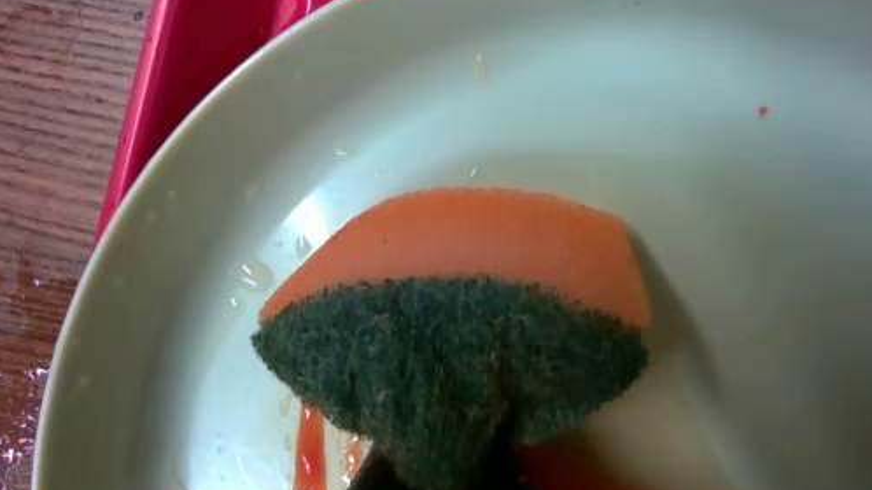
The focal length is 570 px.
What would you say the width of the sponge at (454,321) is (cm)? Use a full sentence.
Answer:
The true width of the sponge at (454,321) is 5.3 centimeters.
